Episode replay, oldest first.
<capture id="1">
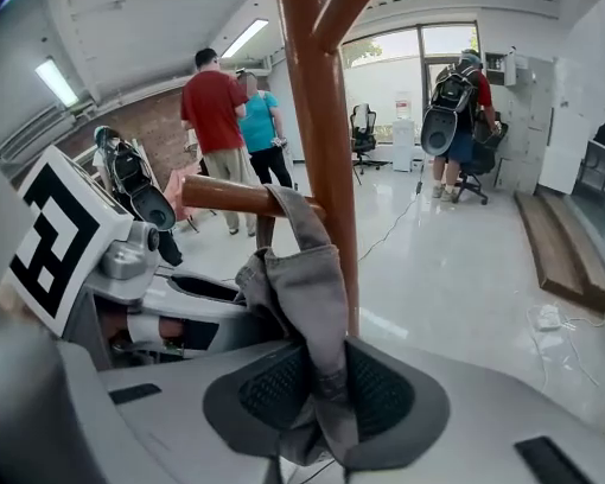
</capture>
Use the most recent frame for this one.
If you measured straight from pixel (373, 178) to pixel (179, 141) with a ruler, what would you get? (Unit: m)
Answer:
Roughly 3.74 m.
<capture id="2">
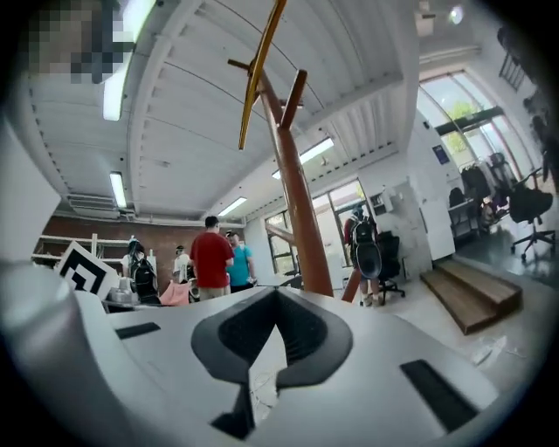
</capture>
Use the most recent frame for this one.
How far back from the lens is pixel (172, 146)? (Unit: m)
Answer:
Roughly 1.56 m.
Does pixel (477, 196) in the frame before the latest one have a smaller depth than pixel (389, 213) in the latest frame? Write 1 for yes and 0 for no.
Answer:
1
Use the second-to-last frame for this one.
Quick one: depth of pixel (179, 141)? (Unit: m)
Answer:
Roughly 3.04 m.
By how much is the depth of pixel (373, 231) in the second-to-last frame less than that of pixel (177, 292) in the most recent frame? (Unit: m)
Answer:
0.66 m.
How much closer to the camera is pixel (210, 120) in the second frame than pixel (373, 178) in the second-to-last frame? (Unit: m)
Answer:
1.27 m.
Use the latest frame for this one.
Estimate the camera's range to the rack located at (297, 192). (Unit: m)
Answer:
Roughly 0.16 m.
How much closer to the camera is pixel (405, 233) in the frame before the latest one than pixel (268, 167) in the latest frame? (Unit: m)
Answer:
1.33 m.
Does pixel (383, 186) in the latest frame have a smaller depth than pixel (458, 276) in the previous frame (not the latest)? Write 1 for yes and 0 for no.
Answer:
0
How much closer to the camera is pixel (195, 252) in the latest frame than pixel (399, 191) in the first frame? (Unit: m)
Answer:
0.59 m.
